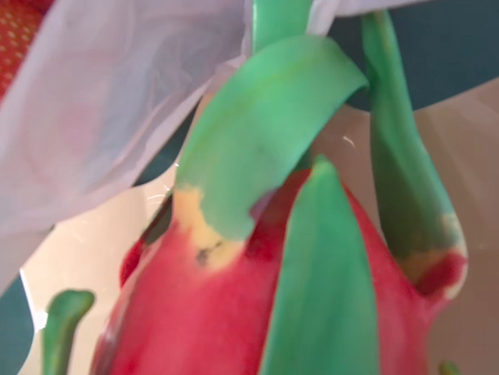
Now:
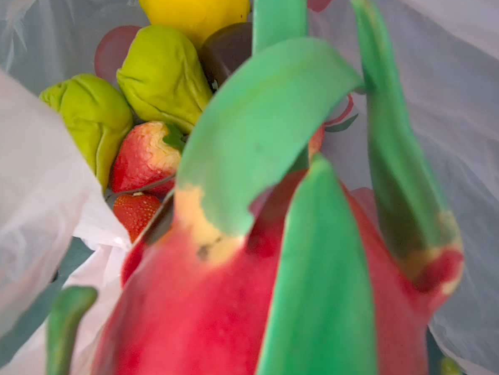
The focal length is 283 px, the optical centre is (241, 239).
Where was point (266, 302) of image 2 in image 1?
moved
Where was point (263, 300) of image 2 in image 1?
moved
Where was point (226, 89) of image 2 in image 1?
moved
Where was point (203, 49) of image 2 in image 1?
out of view
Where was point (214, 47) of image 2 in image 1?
out of view
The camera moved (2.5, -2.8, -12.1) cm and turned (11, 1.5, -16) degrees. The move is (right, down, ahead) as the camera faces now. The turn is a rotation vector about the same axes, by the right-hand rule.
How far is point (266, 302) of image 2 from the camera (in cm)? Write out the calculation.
In image 1: it moved, so can't triangulate
Estimated depth: about 6.3 cm
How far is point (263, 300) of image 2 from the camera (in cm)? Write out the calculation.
In image 1: it moved, so can't triangulate
Estimated depth: about 6.3 cm
